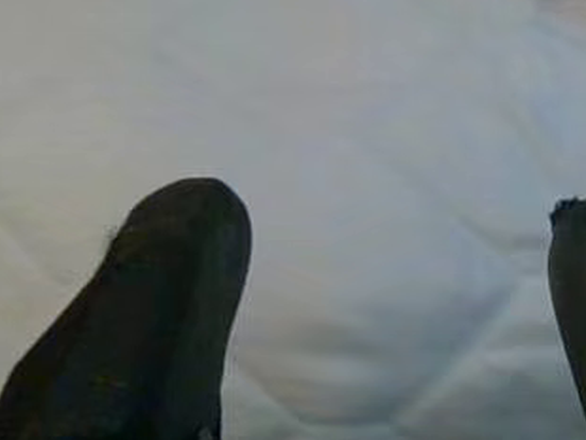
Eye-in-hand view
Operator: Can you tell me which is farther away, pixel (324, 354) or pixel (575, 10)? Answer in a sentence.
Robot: Pixel (575, 10) is farther.
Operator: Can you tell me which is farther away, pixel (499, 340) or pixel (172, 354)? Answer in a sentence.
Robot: Pixel (499, 340) is farther.
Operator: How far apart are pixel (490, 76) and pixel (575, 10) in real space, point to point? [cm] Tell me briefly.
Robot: Just about 6.0 centimetres.
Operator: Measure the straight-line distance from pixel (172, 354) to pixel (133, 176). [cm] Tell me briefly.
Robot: About 28.8 centimetres apart.
